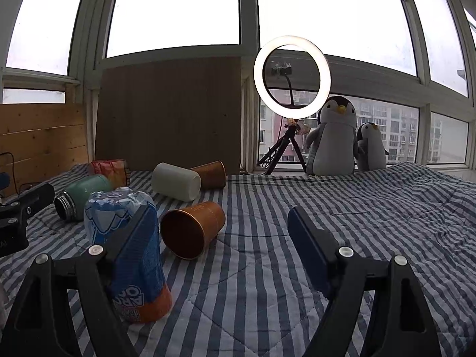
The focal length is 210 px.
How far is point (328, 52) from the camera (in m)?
0.669
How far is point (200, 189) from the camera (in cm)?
52.0
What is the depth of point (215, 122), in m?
0.656
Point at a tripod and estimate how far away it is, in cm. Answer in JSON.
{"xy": [276, 152], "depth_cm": 63.4}
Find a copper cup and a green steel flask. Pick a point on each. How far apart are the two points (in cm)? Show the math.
Copper cup: at (188, 230), depth ~ 27.7 cm
Green steel flask: at (70, 202), depth ~ 29.3 cm
Difference across the image ~ 22.3 cm
Depth difference = 29.3 - 27.7 = 1.6 cm
Straight-line distance = sqrt(difference across the image**2 + depth difference**2) = sqrt(22.3**2 + 1.6**2) = 22.4 cm
